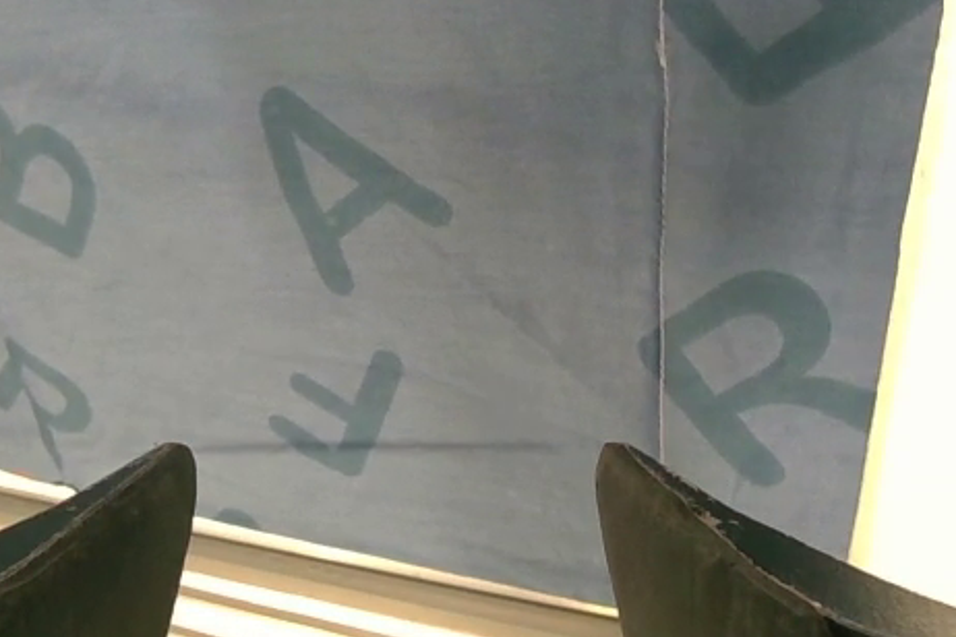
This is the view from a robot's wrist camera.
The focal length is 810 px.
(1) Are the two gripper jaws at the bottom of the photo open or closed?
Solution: Open, with a gap between
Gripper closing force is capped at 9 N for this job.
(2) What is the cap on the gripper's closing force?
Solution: 9 N
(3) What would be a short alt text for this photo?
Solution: Gripper facing letter-printed blue-grey fabric
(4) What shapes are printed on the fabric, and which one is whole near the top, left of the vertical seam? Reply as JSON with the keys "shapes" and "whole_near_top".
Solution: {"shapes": "capital letters", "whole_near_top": "A"}
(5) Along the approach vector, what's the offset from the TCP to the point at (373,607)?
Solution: Approximately 4.6 cm.
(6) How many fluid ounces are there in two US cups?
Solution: Two US cups hold 16 US fluid ounces.
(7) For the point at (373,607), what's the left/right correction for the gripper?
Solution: For the point at (373,607): 1.2 cm to the left.
